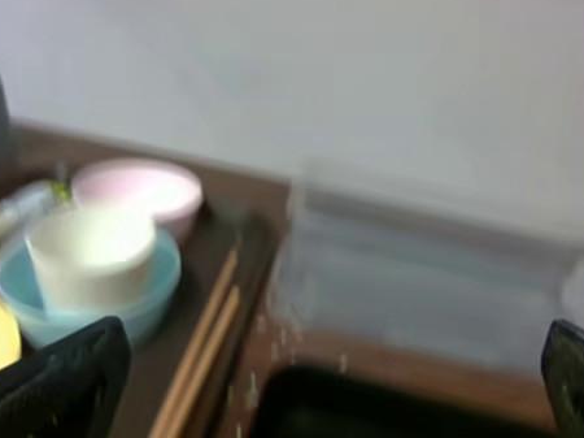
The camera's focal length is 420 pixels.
Should the gripper move down or up in the image if it needs to back off from the chopstick at (182, 378)?
Answer:
Up
In this photo, is the gripper on the left or the right side of the light blue bowl at (46, 326)?
Answer:
Right
In the camera's frame, what displacement brings the chopstick at (182, 378) to where the light blue bowl at (46, 326) is? Give left/right, up/down and forward/back. Report lengths in centimeters.
Answer:
Left 8.2 cm / up 4.1 cm / back 1.9 cm
